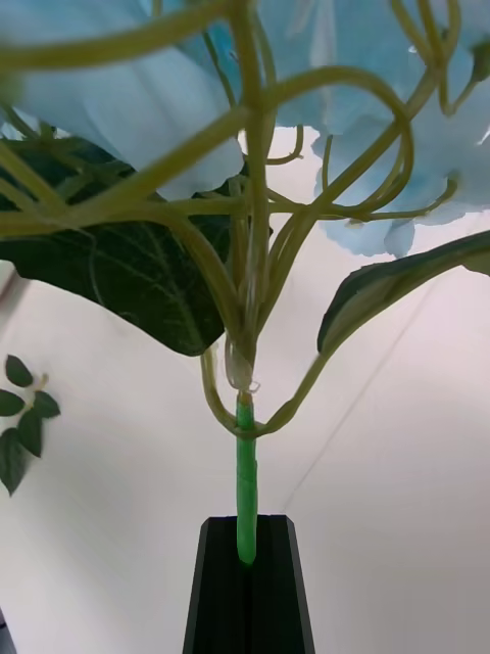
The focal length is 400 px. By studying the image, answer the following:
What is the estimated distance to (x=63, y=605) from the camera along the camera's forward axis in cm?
37.0

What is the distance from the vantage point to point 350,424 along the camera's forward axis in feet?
0.883

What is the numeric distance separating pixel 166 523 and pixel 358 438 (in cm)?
17.7

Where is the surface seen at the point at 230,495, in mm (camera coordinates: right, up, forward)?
(-7, -127, 305)

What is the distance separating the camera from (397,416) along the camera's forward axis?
25.5 centimetres

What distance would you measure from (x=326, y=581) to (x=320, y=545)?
0.070 feet

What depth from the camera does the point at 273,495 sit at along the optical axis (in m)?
0.286

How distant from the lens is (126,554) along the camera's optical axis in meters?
0.344

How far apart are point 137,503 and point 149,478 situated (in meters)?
0.025

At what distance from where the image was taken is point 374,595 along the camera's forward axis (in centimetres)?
23.9

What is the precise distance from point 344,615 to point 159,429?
7.70 inches

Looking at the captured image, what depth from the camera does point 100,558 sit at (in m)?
0.358

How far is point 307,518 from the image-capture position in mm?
270

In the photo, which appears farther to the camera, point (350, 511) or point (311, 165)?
point (311, 165)

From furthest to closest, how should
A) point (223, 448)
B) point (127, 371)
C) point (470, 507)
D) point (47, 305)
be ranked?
point (47, 305), point (127, 371), point (223, 448), point (470, 507)

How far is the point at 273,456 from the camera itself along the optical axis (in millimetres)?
293

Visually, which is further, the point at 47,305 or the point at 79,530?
the point at 47,305

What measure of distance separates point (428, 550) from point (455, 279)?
6.46 inches

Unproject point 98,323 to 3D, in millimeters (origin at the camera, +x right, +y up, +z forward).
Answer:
(-153, 5, 434)

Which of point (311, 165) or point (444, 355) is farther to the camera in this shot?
point (311, 165)

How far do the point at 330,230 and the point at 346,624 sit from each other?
26.6cm

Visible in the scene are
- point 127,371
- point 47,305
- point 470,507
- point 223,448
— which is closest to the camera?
point 470,507

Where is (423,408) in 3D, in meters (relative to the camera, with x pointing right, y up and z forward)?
(0.114, -0.050, 0.248)
